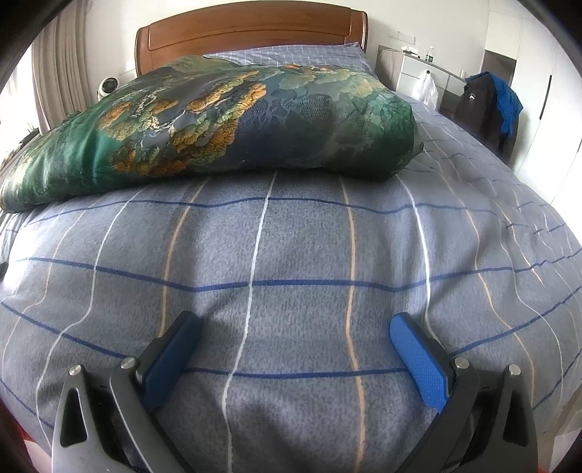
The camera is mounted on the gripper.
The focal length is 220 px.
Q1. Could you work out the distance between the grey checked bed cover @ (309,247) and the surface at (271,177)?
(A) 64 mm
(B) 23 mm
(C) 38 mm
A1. A

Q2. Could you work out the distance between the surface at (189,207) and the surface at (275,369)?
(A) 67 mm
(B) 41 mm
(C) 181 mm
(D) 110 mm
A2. D

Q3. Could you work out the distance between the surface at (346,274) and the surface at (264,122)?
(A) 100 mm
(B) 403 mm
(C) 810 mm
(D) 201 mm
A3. A

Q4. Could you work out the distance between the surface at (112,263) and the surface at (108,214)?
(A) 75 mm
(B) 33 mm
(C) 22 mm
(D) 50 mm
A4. D

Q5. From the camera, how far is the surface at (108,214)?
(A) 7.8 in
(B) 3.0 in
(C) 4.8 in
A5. C

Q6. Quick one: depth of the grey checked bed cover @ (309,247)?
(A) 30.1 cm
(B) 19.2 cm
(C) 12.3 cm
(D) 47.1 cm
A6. C

